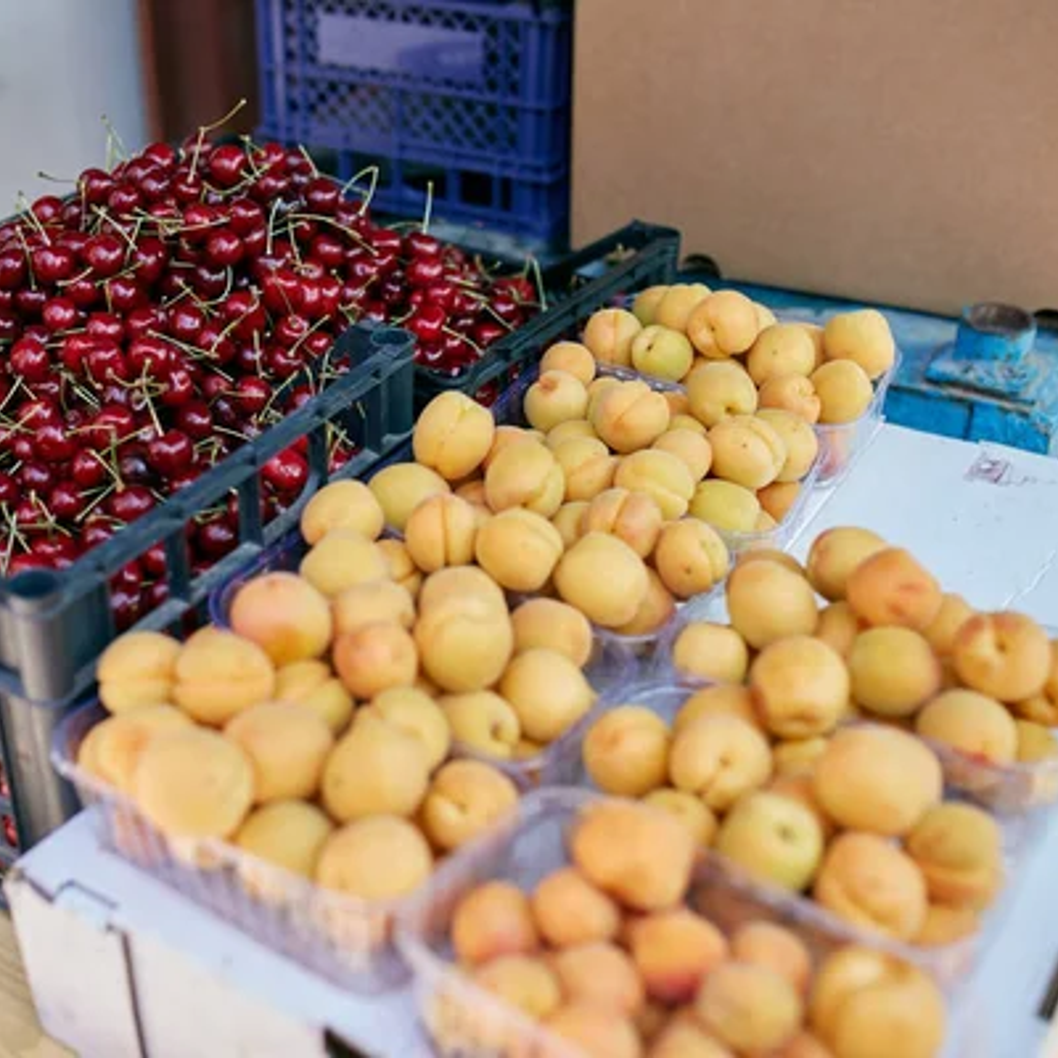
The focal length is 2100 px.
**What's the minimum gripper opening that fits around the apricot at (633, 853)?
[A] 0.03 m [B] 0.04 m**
[B] 0.04 m

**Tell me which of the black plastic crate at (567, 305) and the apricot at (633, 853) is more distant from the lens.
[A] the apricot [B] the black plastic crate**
[B] the black plastic crate

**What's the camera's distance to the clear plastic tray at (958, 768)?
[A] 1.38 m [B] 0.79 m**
[B] 0.79 m

